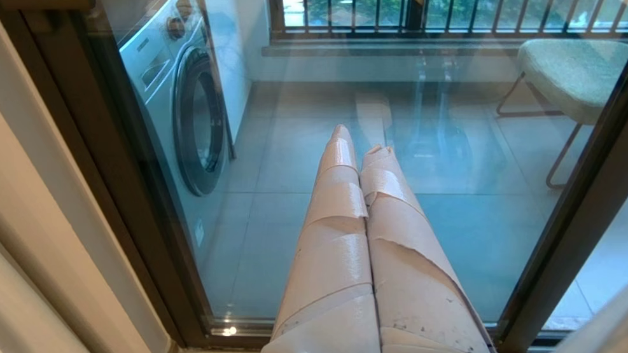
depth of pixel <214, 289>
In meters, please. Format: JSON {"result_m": 1.148}
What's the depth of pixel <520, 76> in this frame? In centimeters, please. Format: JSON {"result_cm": 72.6}
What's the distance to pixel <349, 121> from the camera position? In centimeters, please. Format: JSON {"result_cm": 79.6}
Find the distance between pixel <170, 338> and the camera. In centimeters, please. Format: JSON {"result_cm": 114.3}
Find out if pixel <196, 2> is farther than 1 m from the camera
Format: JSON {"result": false}
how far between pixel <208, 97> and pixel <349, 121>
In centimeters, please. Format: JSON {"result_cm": 26.6}
